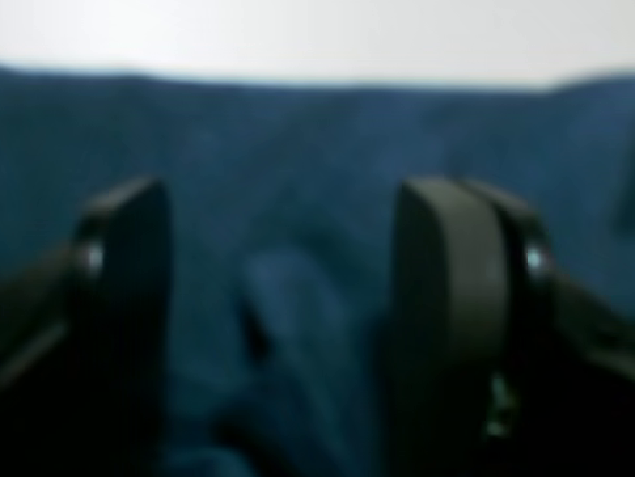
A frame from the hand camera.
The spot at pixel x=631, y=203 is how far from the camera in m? roughly 0.163 meters
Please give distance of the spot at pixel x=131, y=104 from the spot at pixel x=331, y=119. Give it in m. roughly 0.043 meters
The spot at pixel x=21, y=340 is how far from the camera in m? roughly 0.081 meters
